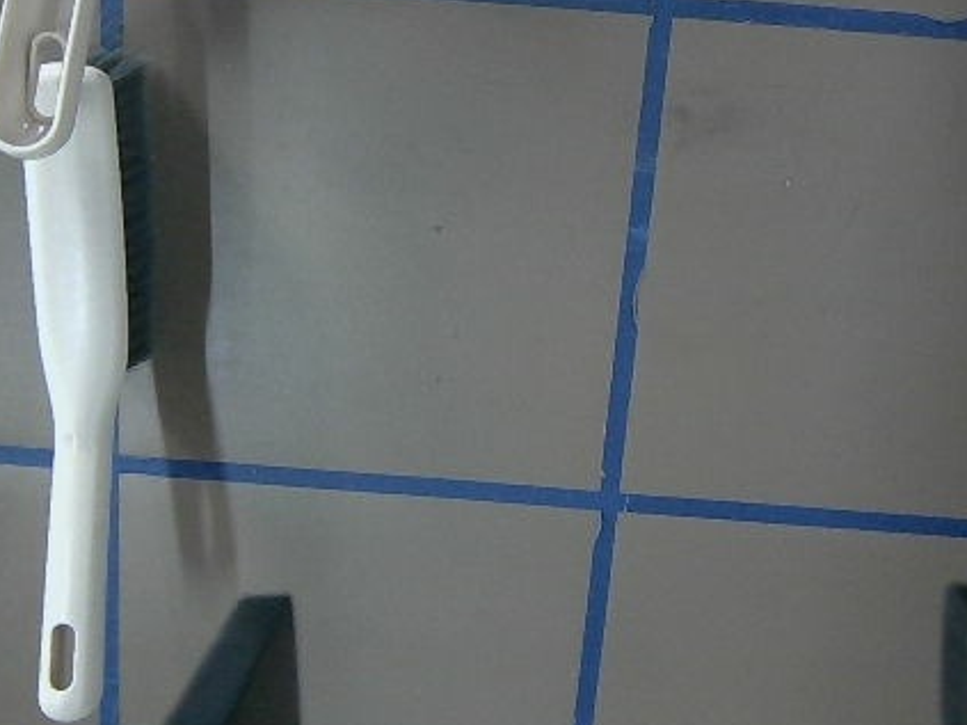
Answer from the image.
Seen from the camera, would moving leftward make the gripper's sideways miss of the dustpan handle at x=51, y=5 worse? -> No
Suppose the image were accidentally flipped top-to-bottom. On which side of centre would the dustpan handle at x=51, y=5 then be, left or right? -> Left
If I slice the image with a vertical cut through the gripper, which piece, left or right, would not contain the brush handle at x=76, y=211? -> Right
